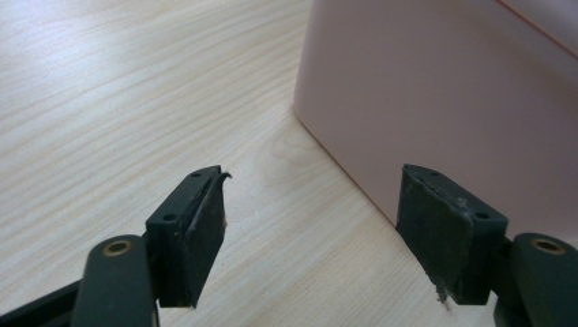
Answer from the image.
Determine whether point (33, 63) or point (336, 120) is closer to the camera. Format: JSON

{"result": "point (336, 120)"}

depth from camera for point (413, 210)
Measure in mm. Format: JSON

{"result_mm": 91}

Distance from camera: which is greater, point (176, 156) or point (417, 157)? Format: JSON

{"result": "point (176, 156)"}

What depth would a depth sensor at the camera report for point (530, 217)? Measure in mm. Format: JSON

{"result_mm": 112}

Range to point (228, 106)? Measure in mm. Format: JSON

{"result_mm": 206}

